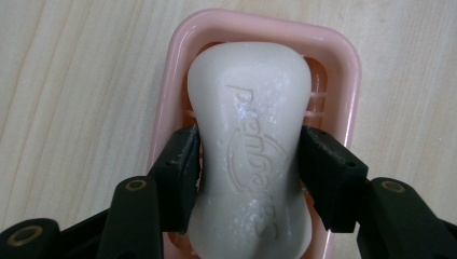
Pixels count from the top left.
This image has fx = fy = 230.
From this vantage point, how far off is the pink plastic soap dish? 10.4 centimeters.
